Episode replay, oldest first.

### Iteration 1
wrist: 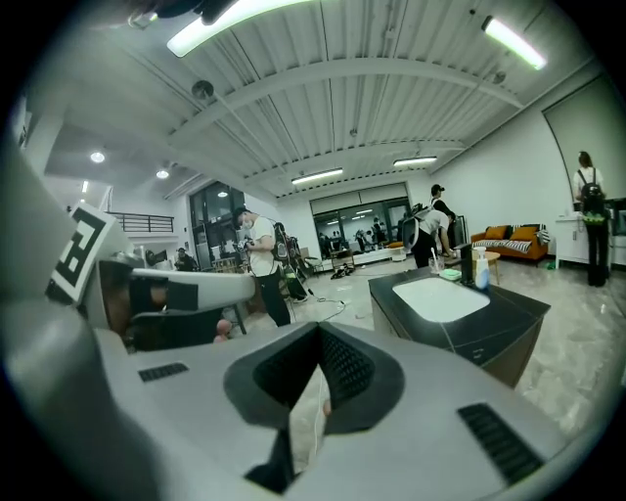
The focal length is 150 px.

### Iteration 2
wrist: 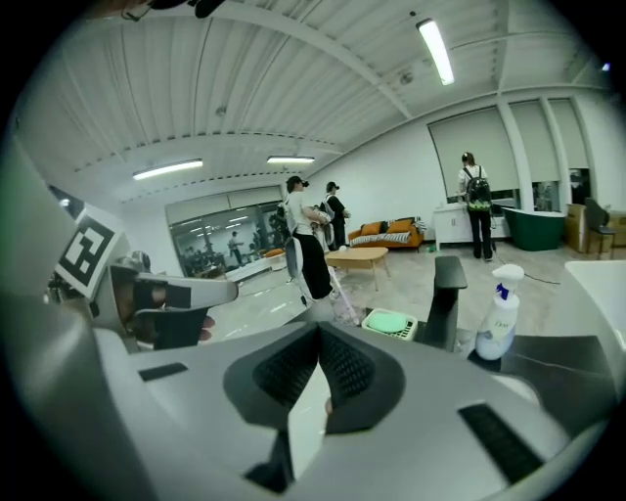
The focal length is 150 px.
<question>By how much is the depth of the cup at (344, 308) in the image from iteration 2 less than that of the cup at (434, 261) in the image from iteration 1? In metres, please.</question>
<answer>0.37 metres.</answer>
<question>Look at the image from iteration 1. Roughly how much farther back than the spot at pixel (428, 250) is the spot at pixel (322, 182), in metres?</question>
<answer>2.73 metres.</answer>
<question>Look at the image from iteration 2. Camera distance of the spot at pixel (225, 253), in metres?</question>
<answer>3.72 metres.</answer>
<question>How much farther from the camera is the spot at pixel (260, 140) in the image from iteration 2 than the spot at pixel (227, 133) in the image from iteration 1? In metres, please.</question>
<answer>0.60 metres.</answer>
